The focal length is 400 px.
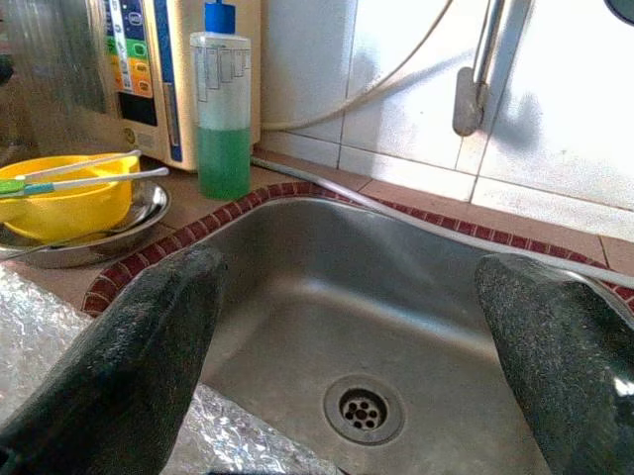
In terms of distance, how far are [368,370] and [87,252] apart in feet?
1.07

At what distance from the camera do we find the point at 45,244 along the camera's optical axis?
1.043 ft

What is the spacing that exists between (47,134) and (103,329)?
49.9 centimetres

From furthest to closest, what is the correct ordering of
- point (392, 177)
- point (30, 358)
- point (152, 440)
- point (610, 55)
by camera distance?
point (392, 177) > point (610, 55) > point (30, 358) > point (152, 440)

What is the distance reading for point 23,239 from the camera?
12.61 inches

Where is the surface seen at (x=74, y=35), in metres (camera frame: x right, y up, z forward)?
(-0.263, 0.216, 0.431)

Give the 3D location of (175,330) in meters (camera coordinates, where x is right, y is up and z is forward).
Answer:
(-0.025, -0.017, 0.069)

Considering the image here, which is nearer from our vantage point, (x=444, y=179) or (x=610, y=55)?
(x=610, y=55)

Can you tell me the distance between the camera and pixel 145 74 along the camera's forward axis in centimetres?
44.5

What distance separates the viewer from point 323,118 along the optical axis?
564mm

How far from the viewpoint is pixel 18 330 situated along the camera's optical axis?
0.24 meters

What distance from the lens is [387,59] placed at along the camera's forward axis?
49.8cm

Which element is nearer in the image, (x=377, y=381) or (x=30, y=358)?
(x=30, y=358)

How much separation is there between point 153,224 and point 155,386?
319 millimetres

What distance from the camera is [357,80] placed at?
0.53 meters

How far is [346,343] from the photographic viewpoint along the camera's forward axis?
503mm

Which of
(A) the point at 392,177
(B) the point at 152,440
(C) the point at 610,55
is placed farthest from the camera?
(A) the point at 392,177

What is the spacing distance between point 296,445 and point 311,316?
14.09 inches

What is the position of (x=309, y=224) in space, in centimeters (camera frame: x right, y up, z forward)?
(-0.8, 1.2, 52.5)

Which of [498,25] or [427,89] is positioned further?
[427,89]

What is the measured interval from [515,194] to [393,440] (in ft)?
1.06

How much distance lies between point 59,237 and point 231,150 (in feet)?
0.62

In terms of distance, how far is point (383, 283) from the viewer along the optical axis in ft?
1.71
